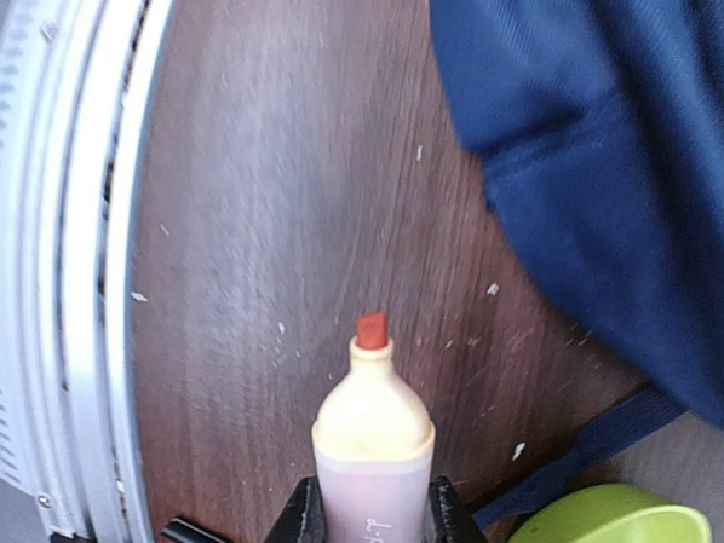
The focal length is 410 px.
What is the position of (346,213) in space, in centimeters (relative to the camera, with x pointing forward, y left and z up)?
(15.9, 0.6, 2.3)

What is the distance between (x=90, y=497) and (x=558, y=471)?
0.253m

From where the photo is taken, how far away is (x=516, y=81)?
0.325 feet

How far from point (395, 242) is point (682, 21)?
124 millimetres

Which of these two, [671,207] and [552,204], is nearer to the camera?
[671,207]

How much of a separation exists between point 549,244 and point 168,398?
6.76 inches

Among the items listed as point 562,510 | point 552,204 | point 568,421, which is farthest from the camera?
point 568,421

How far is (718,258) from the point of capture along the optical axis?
0.068 metres

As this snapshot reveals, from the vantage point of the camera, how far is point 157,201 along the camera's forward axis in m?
0.162

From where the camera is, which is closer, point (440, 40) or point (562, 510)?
point (440, 40)

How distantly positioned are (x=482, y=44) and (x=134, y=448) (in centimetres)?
23.0

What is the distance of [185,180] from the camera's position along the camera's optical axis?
0.528ft

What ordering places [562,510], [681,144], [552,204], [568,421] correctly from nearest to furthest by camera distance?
[681,144]
[552,204]
[562,510]
[568,421]

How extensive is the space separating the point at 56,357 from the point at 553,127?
242 millimetres

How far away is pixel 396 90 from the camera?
15.4 centimetres

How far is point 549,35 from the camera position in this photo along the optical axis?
92 millimetres

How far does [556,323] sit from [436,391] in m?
0.058

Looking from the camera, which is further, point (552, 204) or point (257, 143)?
point (257, 143)

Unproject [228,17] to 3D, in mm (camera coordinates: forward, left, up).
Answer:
(154, 60, 114)

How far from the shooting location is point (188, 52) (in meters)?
0.156

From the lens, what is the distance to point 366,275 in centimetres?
16.1

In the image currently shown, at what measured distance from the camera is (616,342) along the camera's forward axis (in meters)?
0.128

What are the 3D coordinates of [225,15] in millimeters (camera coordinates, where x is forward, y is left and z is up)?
(154, 62, 116)
